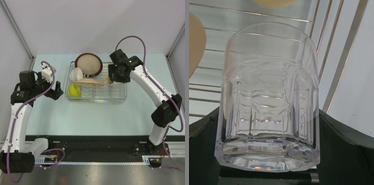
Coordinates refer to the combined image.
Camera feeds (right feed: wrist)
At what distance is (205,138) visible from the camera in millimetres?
93

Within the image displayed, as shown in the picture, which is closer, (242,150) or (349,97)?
(242,150)

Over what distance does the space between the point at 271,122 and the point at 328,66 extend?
23.8cm

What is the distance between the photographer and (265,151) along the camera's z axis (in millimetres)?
81

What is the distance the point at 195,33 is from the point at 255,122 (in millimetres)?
139

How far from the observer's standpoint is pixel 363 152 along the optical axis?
2.54 inches

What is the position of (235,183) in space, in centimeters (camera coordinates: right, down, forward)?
(-11.8, 23.2, 42.7)

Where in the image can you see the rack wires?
(330, 46)

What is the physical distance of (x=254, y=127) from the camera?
8.3 cm

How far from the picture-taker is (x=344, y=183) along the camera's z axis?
83mm

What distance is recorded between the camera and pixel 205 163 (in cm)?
9.3

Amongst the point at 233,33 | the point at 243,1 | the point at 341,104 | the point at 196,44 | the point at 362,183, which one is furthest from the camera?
the point at 341,104

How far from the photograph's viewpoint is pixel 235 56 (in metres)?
0.106

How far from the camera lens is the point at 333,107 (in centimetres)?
34.4

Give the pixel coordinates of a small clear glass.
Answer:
(270, 97)

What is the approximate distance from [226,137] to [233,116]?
1.1 cm

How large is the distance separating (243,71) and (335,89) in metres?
0.131

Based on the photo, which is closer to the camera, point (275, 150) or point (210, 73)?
point (275, 150)

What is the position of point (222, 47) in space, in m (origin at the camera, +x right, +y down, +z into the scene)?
(-0.094, -0.071, 0.265)
